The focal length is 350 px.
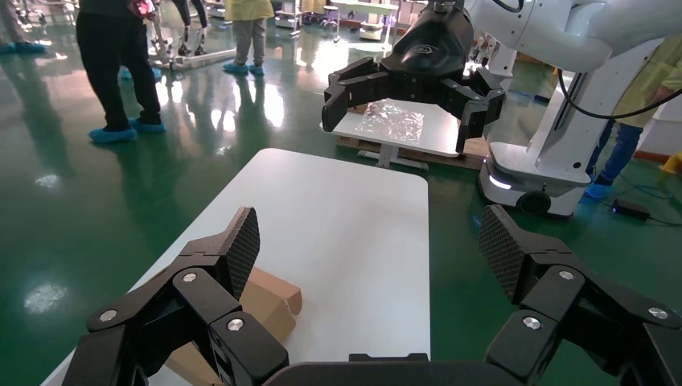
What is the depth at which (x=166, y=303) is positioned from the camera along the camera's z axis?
0.335 feet

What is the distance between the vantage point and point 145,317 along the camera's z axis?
0.10m

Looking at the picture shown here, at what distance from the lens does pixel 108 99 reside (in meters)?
2.09
